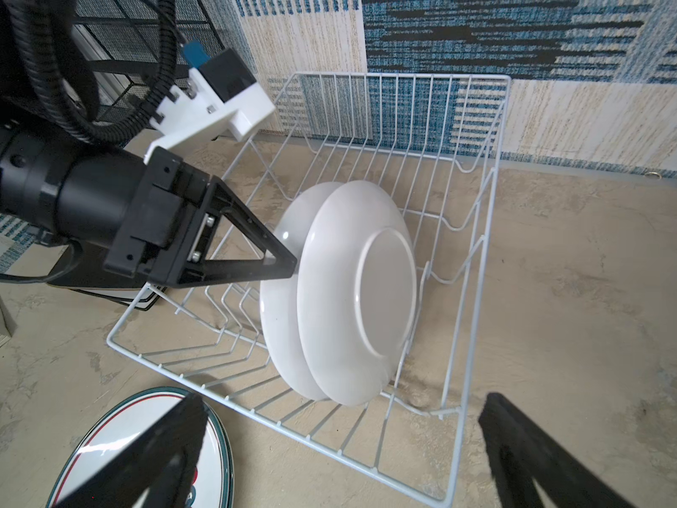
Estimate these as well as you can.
Q: Would a rule saying the gripper must be to the left of the similar hose at [31, 20], in the camera's view, be satisfied?
A: No.
Q: Which way should the similar hose at [31, 20] slide to get farther from the centre of the photo, right or left?
A: Left.
